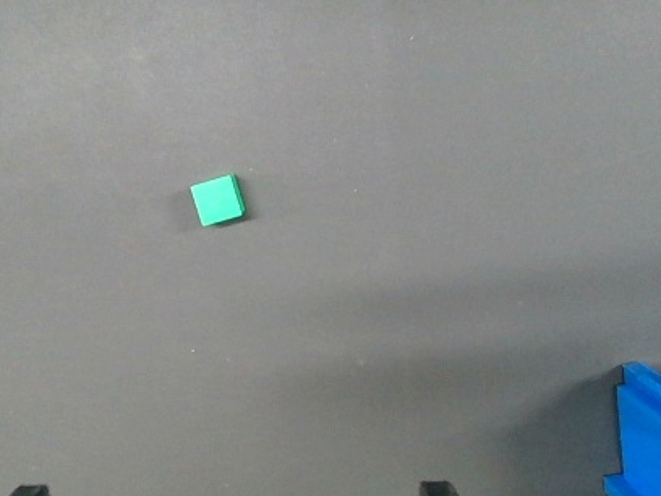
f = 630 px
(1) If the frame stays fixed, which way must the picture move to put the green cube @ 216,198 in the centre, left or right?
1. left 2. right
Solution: 2
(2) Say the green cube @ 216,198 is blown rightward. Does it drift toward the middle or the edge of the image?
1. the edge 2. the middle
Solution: 2
